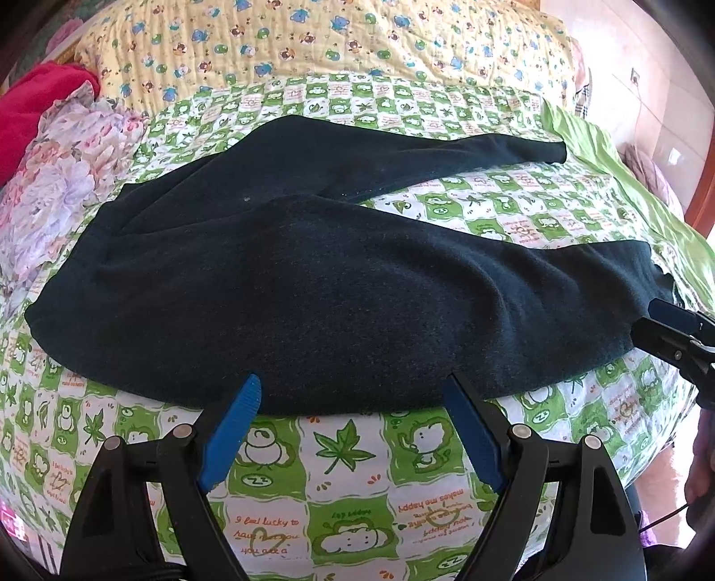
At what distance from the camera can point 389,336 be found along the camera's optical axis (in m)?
0.151

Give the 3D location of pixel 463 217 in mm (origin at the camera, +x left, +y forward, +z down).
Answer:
(-99, 226, -76)

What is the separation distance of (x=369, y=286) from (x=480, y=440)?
0.114 meters

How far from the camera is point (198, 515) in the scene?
4.1 cm

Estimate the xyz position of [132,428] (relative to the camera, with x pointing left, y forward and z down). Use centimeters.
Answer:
(13.3, 11.4, 7.7)

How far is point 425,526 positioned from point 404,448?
4.3 centimetres

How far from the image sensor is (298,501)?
0.340 ft

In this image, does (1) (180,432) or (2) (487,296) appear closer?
(1) (180,432)

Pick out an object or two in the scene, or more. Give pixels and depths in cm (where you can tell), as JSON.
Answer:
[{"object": "floral cloth", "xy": [58, 178]}, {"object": "yellow quilt", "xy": [312, 40]}, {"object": "red cloth", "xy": [27, 103]}, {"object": "green-and-white checked sheet", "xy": [344, 452], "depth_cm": 11.9}]

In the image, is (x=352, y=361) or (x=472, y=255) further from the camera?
(x=472, y=255)

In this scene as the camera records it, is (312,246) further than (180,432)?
Yes

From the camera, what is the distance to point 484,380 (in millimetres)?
138

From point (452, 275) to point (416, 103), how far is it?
0.429 m

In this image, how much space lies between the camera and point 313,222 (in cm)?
19.8

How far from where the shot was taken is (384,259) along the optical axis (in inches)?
7.23

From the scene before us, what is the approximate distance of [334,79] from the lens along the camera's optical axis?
0.404 metres

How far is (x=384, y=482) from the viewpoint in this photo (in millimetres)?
110

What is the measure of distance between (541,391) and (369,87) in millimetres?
533
